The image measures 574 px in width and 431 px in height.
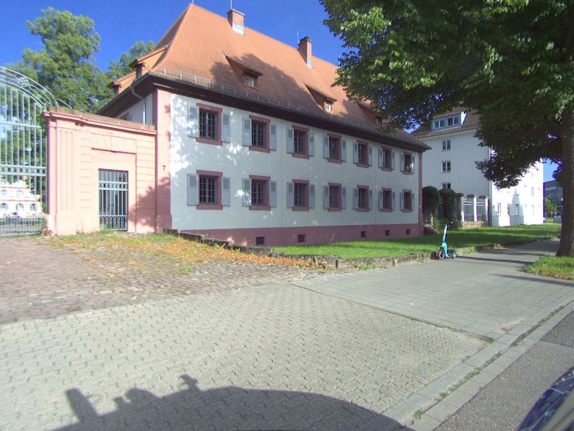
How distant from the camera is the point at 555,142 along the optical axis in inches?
745

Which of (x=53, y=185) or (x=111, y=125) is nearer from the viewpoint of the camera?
(x=53, y=185)

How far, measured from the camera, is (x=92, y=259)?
8.79 m

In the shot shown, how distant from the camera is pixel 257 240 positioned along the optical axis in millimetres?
18379

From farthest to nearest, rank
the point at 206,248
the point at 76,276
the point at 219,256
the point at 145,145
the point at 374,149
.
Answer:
the point at 374,149
the point at 145,145
the point at 206,248
the point at 219,256
the point at 76,276

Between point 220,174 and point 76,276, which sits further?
point 220,174

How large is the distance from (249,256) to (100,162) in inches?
303

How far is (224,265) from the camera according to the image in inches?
350

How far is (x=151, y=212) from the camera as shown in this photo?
14.9 m

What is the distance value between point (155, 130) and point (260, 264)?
8.82 metres

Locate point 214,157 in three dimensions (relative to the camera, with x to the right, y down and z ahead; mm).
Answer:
(-3440, -2635, 16672)

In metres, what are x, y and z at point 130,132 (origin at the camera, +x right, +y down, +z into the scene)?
(-6.40, -3.27, 14.31)

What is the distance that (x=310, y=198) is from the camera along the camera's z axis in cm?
2109

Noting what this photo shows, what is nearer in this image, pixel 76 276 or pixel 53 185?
pixel 76 276

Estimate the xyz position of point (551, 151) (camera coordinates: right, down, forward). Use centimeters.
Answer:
(1495, -347, 2074)

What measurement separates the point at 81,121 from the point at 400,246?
13.6 metres

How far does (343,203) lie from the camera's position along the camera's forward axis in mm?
23209

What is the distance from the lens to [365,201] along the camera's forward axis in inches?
999

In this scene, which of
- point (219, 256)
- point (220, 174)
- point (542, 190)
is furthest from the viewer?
point (542, 190)

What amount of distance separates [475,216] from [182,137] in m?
34.1

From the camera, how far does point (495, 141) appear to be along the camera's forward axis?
55.3 feet

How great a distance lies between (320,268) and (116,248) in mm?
6243

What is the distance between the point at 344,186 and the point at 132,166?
524 inches
